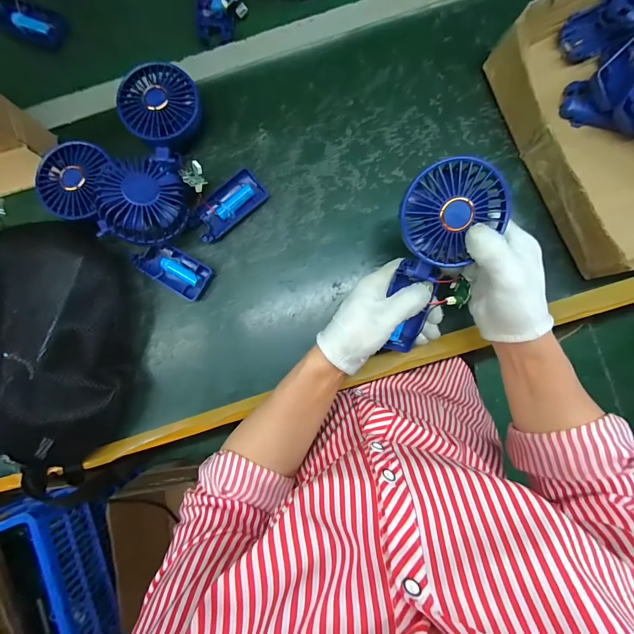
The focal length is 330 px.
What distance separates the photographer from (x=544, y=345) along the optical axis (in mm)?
293

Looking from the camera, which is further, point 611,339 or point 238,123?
point 611,339

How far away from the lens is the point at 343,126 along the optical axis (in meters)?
0.401

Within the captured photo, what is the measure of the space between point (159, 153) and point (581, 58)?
1.612 feet

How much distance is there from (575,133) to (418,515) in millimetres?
453

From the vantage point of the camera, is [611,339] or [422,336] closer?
[422,336]

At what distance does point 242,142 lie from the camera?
1.336ft

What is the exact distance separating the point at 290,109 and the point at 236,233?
16.6 centimetres

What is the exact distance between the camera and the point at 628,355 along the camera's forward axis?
115.4cm

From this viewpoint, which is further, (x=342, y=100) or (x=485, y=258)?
(x=342, y=100)

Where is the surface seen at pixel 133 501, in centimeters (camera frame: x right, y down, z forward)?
(-47.1, 47.5, 84.8)

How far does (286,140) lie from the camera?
1.327 feet

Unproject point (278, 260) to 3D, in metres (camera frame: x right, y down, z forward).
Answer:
(-0.047, -0.069, 0.400)

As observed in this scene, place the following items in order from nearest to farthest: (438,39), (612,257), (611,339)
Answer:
(612,257)
(438,39)
(611,339)

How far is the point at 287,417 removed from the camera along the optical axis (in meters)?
0.332

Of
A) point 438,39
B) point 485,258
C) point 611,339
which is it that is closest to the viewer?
point 485,258

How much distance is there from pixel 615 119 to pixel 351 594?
0.517m

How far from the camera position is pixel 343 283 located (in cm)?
39.2

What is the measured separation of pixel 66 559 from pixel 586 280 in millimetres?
1122

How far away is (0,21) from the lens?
1.380 feet

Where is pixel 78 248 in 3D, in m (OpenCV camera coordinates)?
(-0.259, -0.074, 0.358)

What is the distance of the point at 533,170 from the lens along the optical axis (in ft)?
1.246

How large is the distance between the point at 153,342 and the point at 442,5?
1.779 ft
